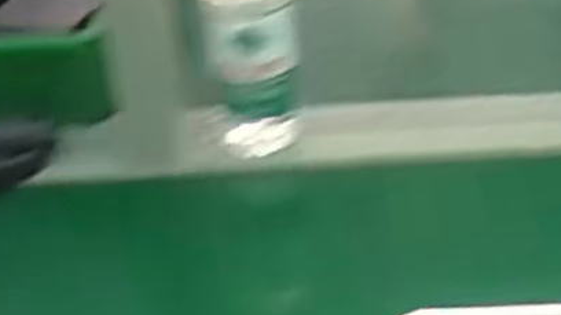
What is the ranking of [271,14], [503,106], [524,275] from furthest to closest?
[524,275] → [503,106] → [271,14]

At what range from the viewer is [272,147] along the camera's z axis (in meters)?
0.75

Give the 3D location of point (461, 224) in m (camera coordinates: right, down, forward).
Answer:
(0.186, 0.069, 0.937)

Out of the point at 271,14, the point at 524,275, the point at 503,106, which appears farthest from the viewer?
the point at 524,275

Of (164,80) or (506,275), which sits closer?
(164,80)

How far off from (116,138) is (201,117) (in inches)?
2.82

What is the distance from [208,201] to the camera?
35.47 inches

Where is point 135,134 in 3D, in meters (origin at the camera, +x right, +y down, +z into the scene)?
(-0.114, -0.018, 0.714)

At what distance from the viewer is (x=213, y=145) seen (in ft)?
2.44

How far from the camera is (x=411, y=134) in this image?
0.81m

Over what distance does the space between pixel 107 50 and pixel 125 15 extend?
3.5 cm

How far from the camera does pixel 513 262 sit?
36.58 inches

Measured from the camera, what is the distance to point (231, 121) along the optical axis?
2.438ft

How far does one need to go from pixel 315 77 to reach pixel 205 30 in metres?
0.33

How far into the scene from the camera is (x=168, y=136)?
2.413 feet

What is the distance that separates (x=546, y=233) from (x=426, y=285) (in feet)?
0.43

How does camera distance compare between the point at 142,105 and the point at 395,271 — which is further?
the point at 395,271

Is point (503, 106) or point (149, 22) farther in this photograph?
point (503, 106)

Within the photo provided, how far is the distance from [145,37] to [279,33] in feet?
0.34

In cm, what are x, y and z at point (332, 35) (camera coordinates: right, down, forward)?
(5.6, -13.4, 99.1)

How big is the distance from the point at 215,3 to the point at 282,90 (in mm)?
90

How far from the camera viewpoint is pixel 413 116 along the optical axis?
81.0 centimetres

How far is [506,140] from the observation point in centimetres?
80.2
